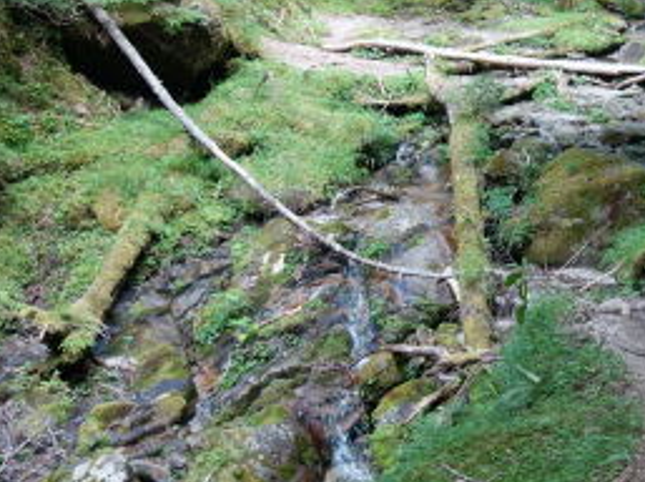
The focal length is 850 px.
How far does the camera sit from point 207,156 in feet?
37.0

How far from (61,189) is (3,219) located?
690mm

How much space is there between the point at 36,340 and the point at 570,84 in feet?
26.0

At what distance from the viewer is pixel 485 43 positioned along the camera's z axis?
13873 mm

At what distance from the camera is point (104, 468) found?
7222mm

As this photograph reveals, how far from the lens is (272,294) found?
30.3 ft

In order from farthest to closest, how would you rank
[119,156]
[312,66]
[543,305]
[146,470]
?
[312,66] > [119,156] > [146,470] > [543,305]

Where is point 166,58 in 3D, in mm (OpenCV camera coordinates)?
(-2126, -2591, 12435)

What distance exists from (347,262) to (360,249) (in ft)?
0.77

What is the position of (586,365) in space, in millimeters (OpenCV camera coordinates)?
(1622, 768, 5216)

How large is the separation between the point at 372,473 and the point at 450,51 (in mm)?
8383

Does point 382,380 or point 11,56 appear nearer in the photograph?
point 382,380

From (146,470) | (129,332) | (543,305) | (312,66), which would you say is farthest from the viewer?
(312,66)

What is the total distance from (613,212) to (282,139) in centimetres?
484

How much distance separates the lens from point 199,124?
1167cm

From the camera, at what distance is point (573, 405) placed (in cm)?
473

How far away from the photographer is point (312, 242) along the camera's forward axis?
32.0 feet

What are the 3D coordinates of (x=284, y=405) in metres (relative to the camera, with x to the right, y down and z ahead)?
(-0.24, 1.26, 7.23)

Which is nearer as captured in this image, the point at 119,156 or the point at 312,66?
the point at 119,156

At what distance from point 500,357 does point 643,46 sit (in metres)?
9.77

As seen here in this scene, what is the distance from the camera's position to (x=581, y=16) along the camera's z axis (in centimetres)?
1471

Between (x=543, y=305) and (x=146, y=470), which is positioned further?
(x=146, y=470)

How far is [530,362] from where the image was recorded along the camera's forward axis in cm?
541
